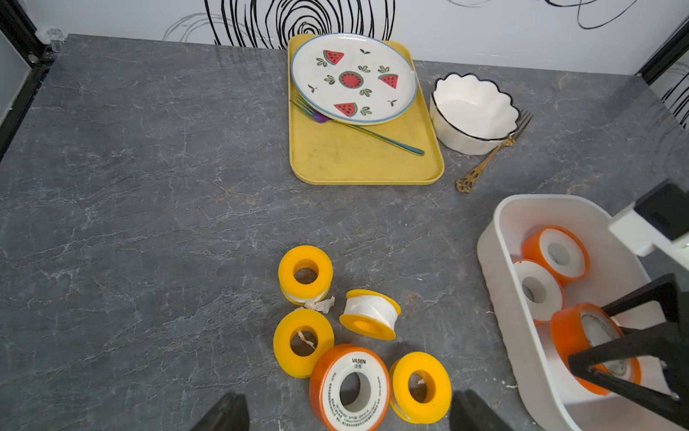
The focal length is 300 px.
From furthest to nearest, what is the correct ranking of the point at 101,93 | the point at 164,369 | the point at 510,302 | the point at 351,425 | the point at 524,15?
the point at 524,15 → the point at 101,93 → the point at 510,302 → the point at 164,369 → the point at 351,425

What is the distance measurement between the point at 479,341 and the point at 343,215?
0.211 m

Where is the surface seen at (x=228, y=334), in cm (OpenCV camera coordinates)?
(-11.8, 11.4, 29.5)

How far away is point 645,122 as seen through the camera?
0.577m

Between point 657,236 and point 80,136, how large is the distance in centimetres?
60.3

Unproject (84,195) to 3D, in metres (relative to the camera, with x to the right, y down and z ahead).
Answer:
(-0.305, -0.021, 0.353)

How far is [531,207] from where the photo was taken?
0.364 m

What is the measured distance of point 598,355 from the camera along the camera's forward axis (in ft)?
0.732

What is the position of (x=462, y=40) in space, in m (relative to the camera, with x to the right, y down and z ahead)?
(0.228, -0.313, 0.589)

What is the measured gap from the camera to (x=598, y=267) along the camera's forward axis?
35.8 cm

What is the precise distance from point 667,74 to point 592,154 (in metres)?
0.378

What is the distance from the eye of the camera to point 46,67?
1.486 ft

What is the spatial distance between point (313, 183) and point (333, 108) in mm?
138

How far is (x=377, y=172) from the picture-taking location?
0.423 meters

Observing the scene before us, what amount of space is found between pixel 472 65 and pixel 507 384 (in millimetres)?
537

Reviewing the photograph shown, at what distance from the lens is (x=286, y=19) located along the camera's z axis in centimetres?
53.0

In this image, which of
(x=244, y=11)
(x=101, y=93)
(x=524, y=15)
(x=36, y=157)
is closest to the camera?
(x=36, y=157)

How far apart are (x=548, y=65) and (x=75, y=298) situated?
2.878 ft

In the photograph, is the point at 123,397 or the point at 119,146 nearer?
the point at 123,397

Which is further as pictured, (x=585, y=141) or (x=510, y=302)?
(x=585, y=141)

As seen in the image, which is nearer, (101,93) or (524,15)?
(101,93)

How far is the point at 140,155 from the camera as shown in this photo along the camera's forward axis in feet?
1.281

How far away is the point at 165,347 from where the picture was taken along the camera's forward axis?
28.3 cm
